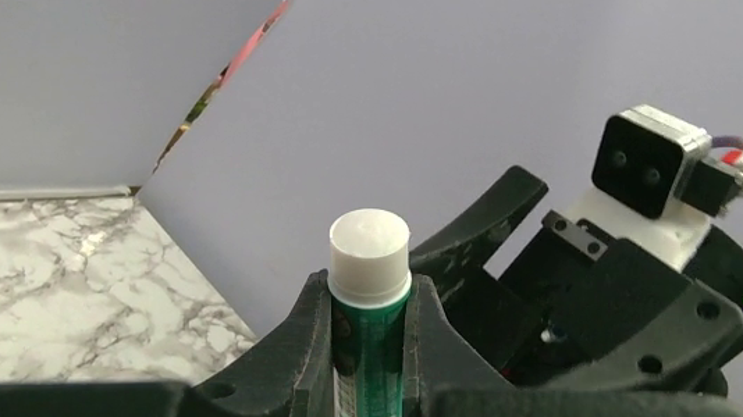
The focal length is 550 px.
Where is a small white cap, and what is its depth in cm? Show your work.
Pixel: (370, 275)
Edges: (369, 209), (369, 306)
Span in pixels = 306 - 209 = 97 px
Physical span ≈ 2.2 cm
Depth = focal length × physical span / span in pixels = 550 × 2.2 / 97 = 12.5 cm
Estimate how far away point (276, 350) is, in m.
0.091
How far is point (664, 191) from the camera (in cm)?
23.8
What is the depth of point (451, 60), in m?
0.759
